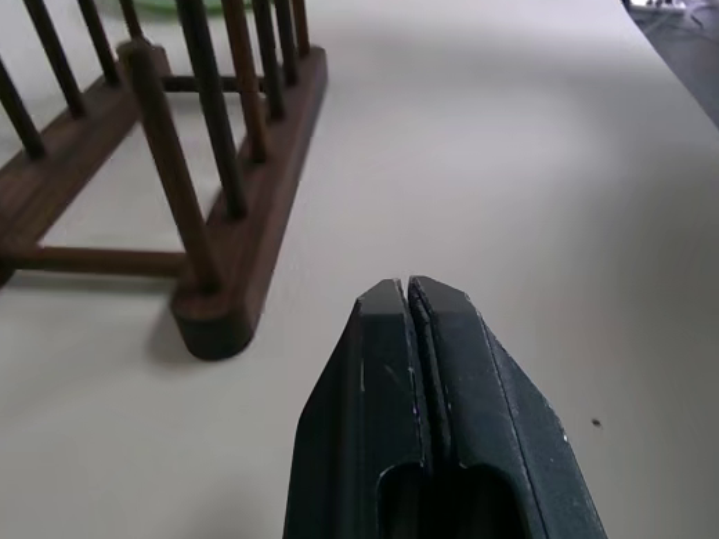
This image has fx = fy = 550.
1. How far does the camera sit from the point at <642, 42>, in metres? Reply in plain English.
About 0.355 metres from the camera.
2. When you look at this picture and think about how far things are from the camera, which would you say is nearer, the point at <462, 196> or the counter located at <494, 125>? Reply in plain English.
The point at <462, 196> is closer to the camera.
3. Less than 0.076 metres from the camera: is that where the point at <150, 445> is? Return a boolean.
false
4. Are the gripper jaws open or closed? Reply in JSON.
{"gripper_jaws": "closed"}
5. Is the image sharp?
No, it is somewhat soft and blurry, especially toward the background.
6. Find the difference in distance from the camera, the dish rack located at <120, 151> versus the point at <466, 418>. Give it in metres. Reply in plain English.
Depth difference is 0.211 metres.
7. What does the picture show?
A black gripper points over a pale surface, with a dark brown wooden rack with upright pegs on the left.
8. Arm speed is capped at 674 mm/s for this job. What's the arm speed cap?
674 mm/s
